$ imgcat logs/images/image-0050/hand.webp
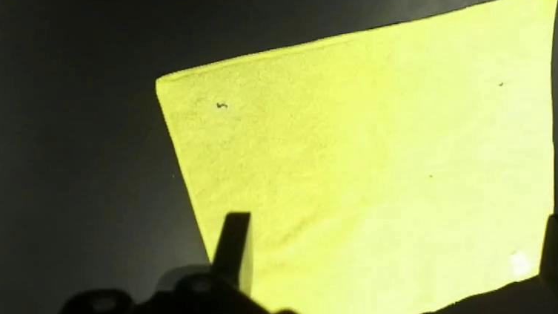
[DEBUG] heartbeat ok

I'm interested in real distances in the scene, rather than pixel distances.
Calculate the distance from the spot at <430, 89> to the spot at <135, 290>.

0.319 m

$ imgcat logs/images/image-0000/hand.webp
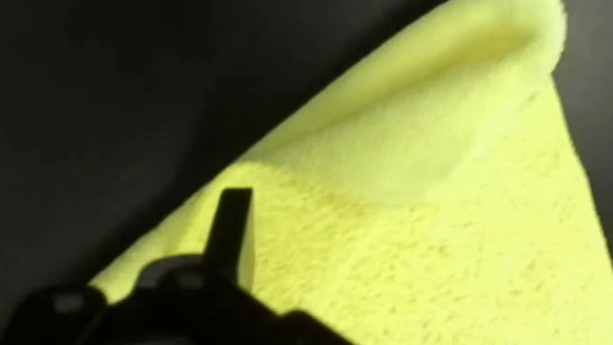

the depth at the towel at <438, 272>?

0.230 m

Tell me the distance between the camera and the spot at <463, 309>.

0.237 m

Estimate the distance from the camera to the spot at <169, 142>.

0.203 m

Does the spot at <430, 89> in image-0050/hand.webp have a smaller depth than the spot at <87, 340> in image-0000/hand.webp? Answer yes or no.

no

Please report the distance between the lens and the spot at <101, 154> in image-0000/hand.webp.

0.201 m

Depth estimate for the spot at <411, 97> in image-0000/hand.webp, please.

0.196 m

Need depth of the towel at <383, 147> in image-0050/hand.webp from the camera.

0.495 m

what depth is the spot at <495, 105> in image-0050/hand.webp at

0.509 m

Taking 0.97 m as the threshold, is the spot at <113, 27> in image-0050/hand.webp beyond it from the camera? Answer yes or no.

no

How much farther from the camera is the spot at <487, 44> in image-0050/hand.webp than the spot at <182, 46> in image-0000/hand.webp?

0.288 m

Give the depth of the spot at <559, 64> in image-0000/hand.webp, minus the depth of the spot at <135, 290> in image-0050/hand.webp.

-0.267 m

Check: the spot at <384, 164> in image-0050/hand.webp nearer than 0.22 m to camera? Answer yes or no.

no

